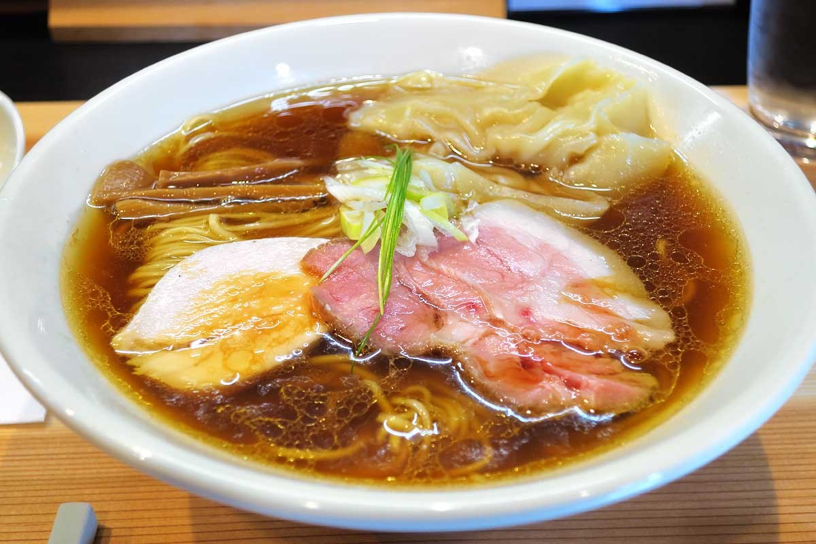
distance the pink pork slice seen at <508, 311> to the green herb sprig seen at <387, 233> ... 4cm.
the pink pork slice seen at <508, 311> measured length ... 9cm.
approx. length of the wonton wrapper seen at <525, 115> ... 10cm.
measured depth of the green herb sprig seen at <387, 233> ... 24cm.
